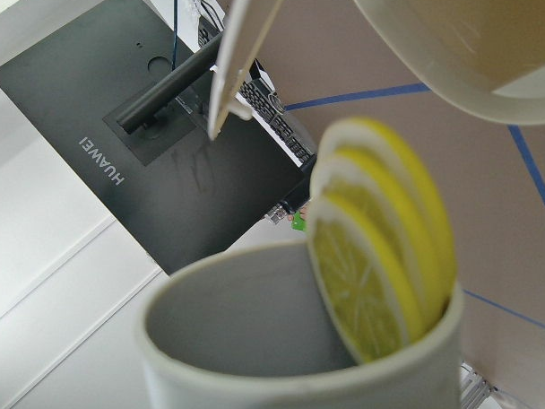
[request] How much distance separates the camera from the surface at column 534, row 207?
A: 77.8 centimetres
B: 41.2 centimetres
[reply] B: 41.2 centimetres
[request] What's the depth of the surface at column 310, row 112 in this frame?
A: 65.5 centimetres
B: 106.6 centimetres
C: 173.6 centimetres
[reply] A: 65.5 centimetres
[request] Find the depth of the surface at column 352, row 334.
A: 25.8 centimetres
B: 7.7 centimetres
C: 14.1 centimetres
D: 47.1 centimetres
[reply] C: 14.1 centimetres
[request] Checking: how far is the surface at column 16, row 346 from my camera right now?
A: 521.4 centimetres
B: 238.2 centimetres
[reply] B: 238.2 centimetres
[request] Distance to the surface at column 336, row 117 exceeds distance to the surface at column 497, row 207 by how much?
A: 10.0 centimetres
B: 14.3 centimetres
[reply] B: 14.3 centimetres
